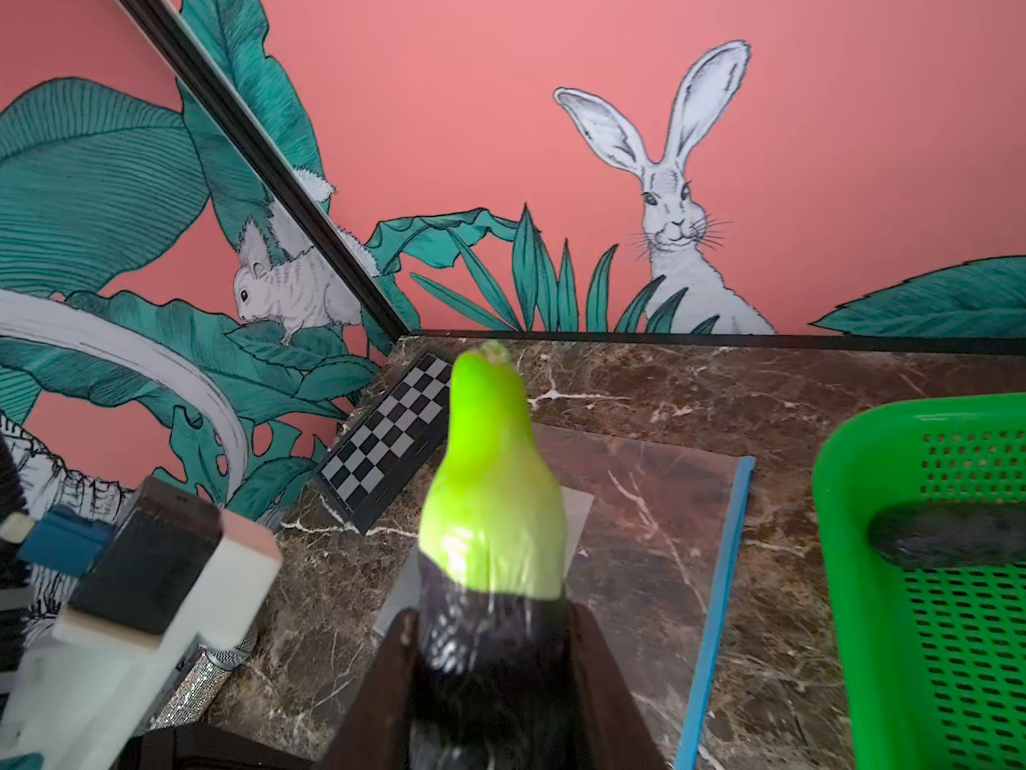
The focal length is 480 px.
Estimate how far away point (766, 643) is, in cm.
35.3
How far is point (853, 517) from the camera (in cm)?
30.6
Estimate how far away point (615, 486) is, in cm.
48.9
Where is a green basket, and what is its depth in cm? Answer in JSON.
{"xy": [1004, 668], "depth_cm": 28.7}
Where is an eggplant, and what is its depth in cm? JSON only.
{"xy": [493, 709], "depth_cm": 7.4}
